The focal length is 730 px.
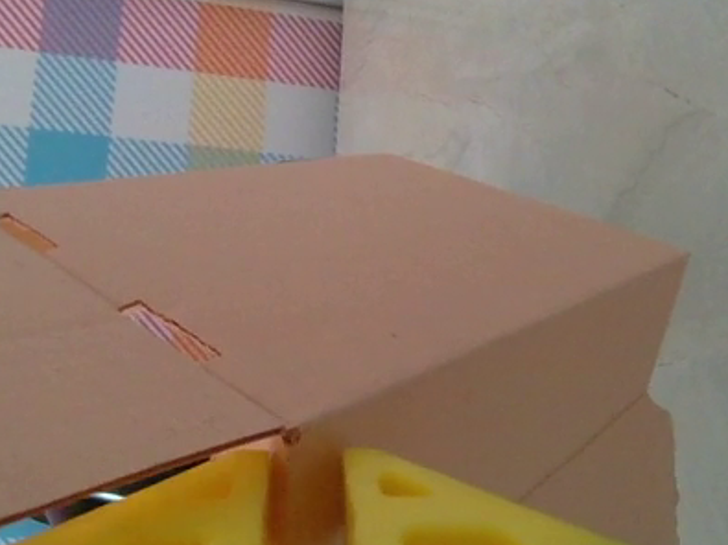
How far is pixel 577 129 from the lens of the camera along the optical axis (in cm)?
38.2

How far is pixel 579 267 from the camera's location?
167mm

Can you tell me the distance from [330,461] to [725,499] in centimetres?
24.2

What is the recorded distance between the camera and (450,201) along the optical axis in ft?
0.647

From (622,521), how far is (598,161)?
8.55 inches

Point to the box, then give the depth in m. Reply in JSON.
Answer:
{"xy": [415, 286], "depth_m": 0.137}

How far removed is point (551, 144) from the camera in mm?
403

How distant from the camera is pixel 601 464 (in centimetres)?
18.0

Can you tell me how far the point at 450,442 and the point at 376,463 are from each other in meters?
0.036

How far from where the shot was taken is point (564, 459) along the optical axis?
16.4cm

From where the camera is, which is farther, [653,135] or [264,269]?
[653,135]

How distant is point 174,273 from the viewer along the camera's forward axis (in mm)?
124

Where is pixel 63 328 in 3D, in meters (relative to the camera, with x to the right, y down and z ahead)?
(-0.042, 0.008, 0.099)

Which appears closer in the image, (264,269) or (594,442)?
(264,269)

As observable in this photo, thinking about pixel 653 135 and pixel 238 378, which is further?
pixel 653 135

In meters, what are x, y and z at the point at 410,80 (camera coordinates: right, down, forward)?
(0.039, -0.162, 0.606)

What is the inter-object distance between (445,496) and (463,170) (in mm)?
441

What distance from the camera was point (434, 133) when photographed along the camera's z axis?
554 mm
